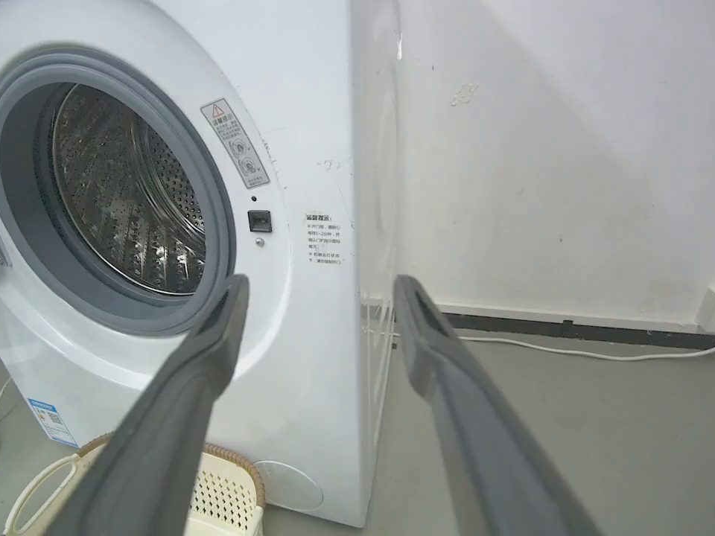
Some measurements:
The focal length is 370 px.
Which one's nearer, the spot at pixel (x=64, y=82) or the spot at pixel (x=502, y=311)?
spot at pixel (x=64, y=82)
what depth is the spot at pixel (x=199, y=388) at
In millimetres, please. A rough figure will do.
72
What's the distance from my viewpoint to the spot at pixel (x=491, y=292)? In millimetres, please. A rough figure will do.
899
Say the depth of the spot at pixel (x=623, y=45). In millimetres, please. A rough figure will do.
653
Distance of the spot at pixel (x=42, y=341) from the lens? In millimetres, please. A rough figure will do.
479
